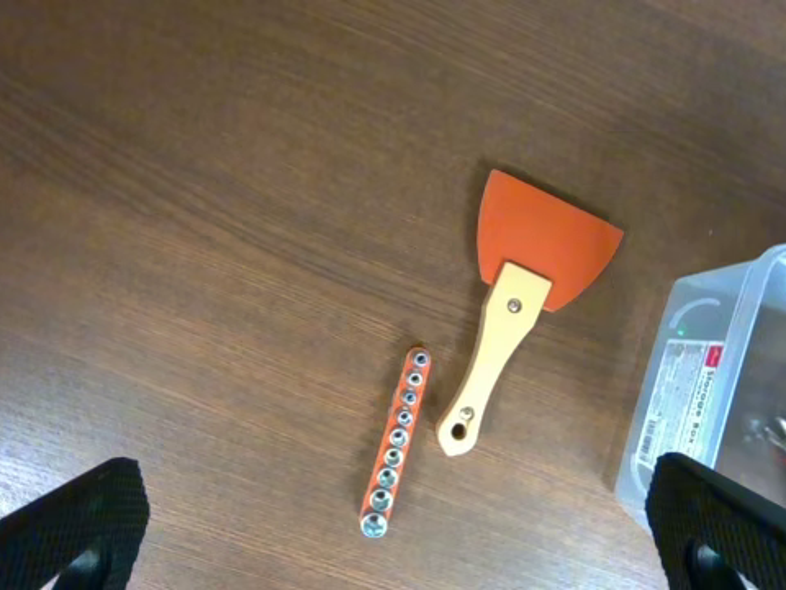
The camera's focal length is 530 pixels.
From the camera's perspective, if the gripper moves sideways to knock the orange scraper aside, is the gripper side closest to the orange scraper its left or right? Answer: right
Relative to the wooden handle, is the camera's pointing error a leftward one? Answer: yes
